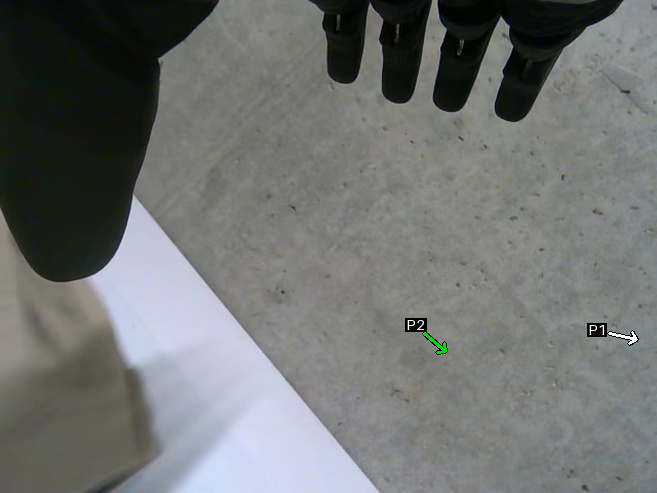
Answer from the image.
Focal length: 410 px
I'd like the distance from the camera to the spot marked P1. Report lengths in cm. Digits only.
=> 48.1
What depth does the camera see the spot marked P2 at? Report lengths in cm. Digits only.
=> 52.3
